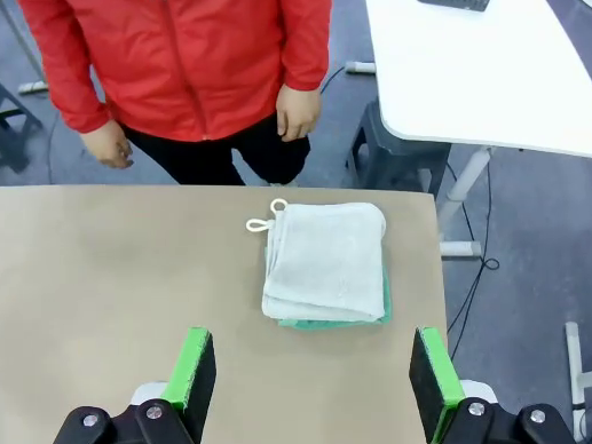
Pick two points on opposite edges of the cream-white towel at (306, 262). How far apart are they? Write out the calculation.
True span ~ 17.2 cm
Edges: (266, 264), (382, 261)
Span in the image = sqrt((382 - 266)**2 + (264 - 261)**2) = 116 px
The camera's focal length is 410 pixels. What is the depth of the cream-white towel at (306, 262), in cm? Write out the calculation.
Depth = focal length * true span / span in the image = 410 * 17.2 / 116 = 60.8 cm
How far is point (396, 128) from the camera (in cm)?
76.4
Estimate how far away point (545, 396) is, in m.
1.372
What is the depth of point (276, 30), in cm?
60.8
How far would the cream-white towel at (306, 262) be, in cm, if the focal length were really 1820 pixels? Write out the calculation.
Depth = focal length * true span / span in the image = 1820 * 17.2 / 116 = 269.9 cm
